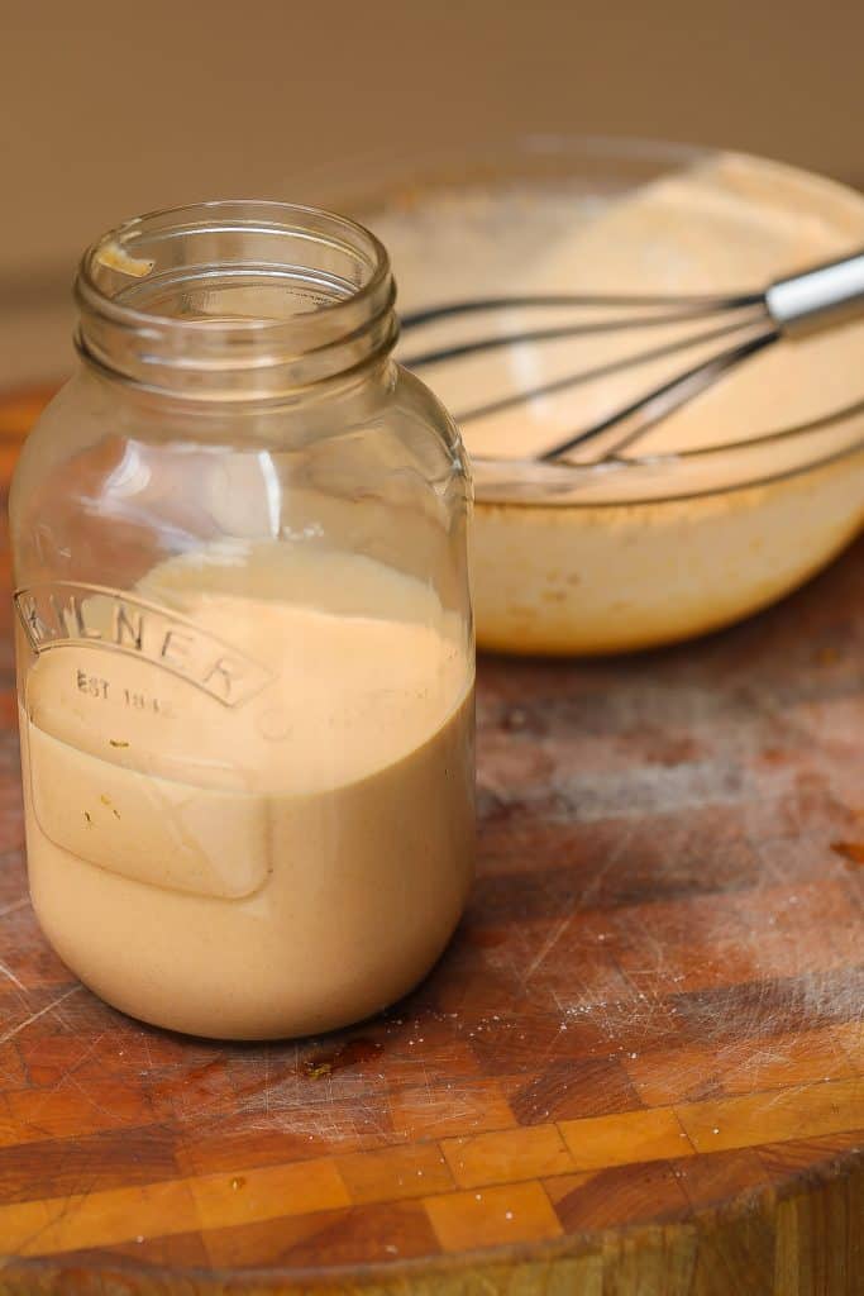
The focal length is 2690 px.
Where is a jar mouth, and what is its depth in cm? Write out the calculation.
Location: (235, 299)
Opposite edges: (77, 304), (394, 292)
Apparent size = √((394 - 77)² + (304 - 292)²) = 317 px
Physical size ≈ 6.8 cm
Depth = focal length · physical size / apparent size = 2690 · 6.8 / 317 = 57.7 cm
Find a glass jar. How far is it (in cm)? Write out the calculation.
Location: (244, 630)
Opposite edges: (230, 203), (257, 1032)
Apparent size = √((257 - 230)² + (1032 - 203)²) = 829 px
Physical size ≈ 17.9 cm
Depth = focal length · physical size / apparent size = 2690 · 17.9 / 829 = 58.1 cm
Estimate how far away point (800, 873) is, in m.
0.670
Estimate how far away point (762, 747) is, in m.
0.719
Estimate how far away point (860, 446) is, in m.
0.734
